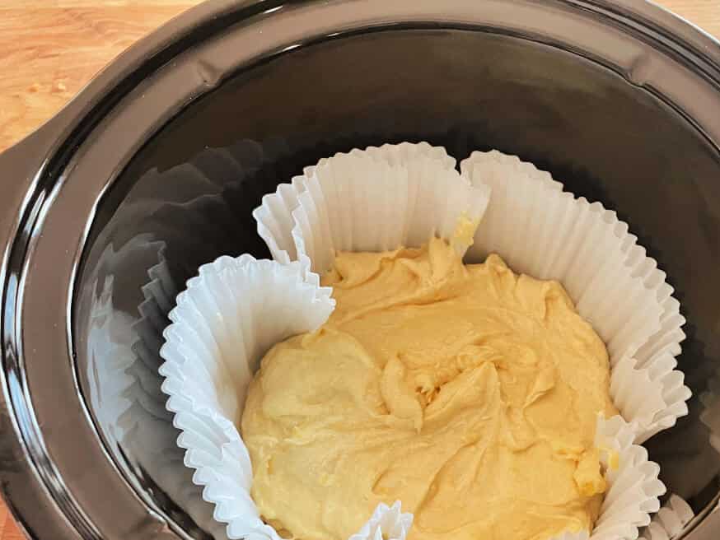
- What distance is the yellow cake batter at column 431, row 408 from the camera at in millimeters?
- 518 mm
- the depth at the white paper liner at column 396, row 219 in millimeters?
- 561 mm
